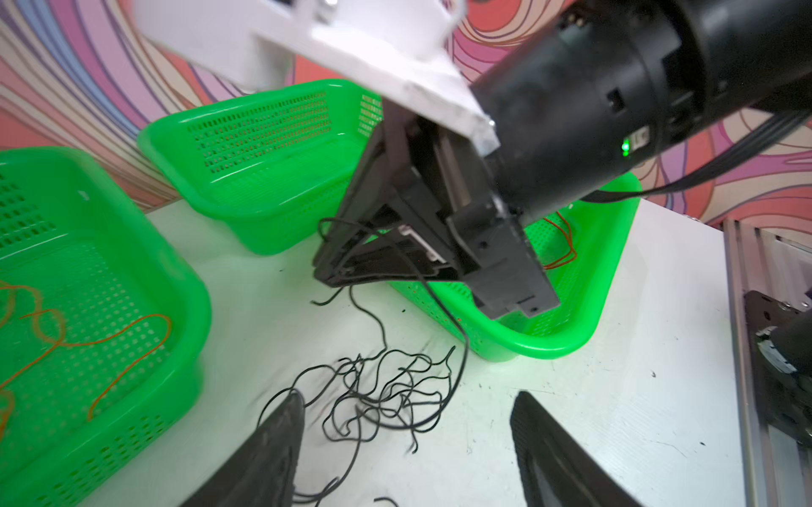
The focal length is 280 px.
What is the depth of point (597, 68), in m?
0.08
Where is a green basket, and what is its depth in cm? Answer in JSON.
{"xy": [83, 247], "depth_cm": 34.6}
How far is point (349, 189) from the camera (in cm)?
12.6
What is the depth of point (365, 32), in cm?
7.1
